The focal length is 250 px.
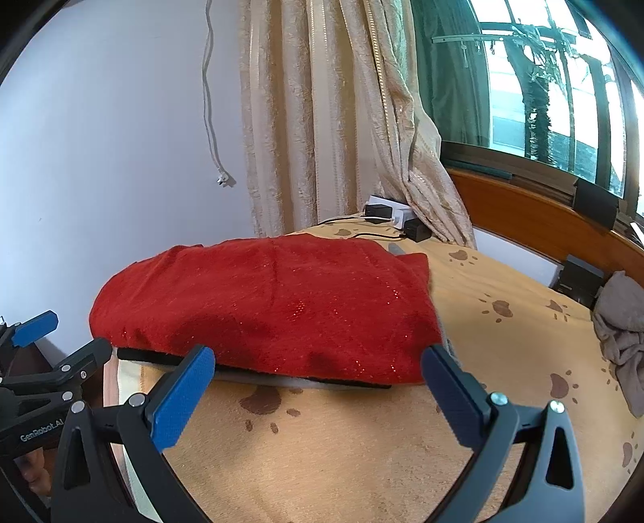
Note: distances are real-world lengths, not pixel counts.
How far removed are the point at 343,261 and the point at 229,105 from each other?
1.025m

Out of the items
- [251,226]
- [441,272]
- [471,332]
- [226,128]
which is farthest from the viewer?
[251,226]

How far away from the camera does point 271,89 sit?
0.694 meters

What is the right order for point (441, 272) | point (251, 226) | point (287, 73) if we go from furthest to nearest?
1. point (251, 226)
2. point (287, 73)
3. point (441, 272)

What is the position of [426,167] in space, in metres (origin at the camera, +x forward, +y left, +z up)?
(0.425, -0.219, 0.214)

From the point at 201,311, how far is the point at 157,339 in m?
0.064

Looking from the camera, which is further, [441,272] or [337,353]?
[441,272]

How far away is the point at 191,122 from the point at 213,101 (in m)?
0.137

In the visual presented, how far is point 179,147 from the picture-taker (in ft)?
2.798

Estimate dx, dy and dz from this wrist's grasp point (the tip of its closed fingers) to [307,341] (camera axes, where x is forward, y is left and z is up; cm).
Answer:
(8.6, 0.9, -2.2)

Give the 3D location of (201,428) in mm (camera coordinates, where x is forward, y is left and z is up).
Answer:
(187, 111, -149)

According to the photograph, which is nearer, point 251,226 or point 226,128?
point 226,128

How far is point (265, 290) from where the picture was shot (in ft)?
0.885

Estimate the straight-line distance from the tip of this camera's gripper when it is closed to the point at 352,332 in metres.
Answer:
0.098

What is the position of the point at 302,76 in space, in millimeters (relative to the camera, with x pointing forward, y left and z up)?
(573, 42, 608)

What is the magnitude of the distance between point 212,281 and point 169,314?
0.076 meters

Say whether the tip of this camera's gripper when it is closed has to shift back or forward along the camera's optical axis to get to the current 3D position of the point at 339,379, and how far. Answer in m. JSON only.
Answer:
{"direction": "forward", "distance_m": 0.095}

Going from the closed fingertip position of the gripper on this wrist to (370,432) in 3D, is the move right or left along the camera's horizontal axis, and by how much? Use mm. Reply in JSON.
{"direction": "right", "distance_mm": 47}

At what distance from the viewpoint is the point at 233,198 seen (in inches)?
41.86

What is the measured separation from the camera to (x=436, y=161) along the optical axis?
1.353 ft

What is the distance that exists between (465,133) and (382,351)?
205.2cm

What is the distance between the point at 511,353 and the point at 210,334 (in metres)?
0.364

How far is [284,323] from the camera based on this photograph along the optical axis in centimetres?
23.0

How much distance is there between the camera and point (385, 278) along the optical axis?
10.91 inches

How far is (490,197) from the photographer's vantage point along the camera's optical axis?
39.1cm

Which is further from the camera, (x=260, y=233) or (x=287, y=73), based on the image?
(x=260, y=233)

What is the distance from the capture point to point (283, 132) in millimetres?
791
